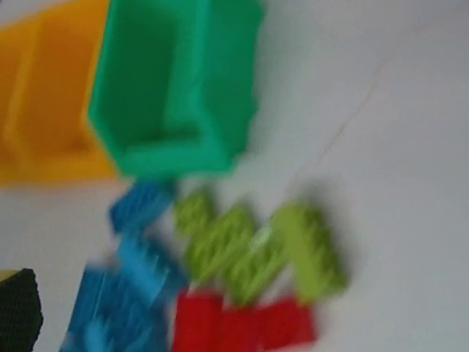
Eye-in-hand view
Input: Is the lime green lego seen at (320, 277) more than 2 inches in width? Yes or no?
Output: No
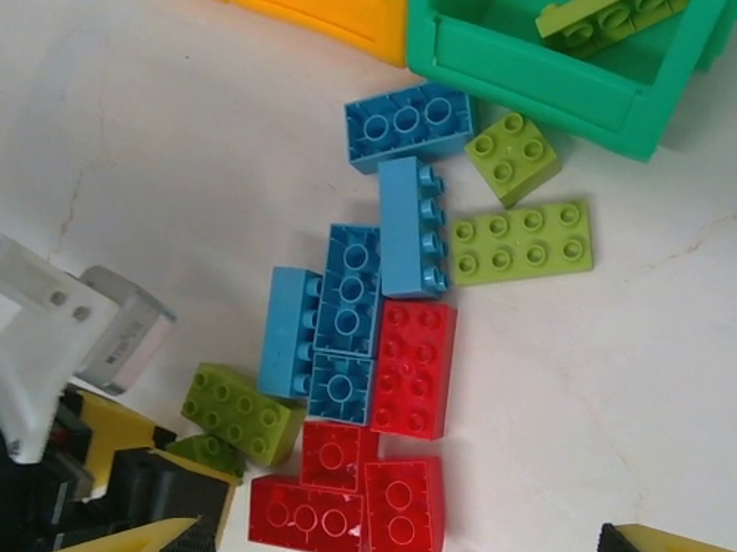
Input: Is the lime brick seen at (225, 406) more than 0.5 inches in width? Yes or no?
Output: Yes
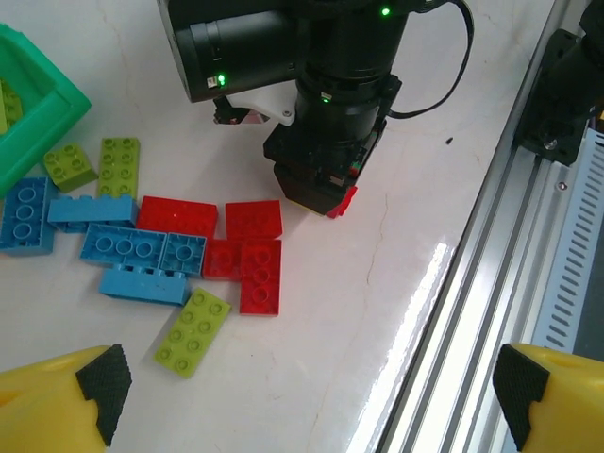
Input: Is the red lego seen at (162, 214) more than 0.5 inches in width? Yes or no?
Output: Yes
